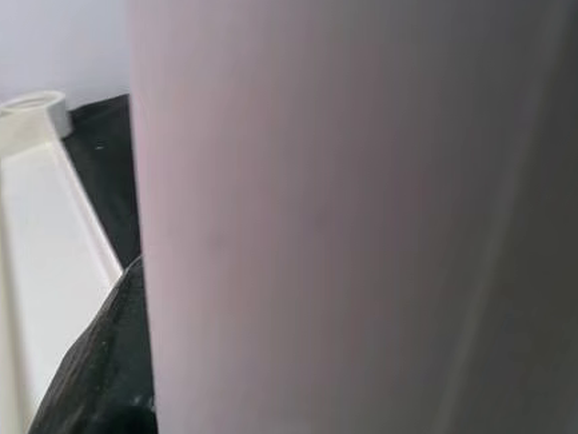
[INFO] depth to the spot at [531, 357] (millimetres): 60
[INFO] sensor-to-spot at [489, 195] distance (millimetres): 50
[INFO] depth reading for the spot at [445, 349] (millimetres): 58
